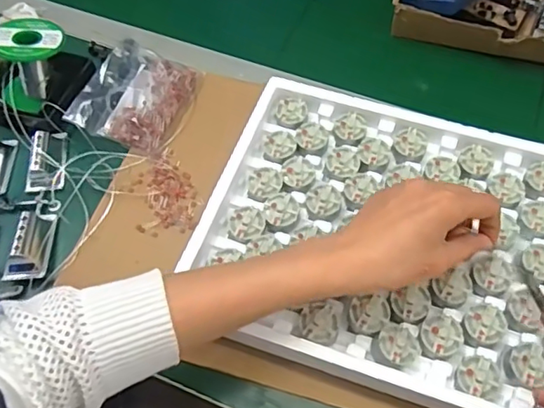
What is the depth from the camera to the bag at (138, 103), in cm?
57.0
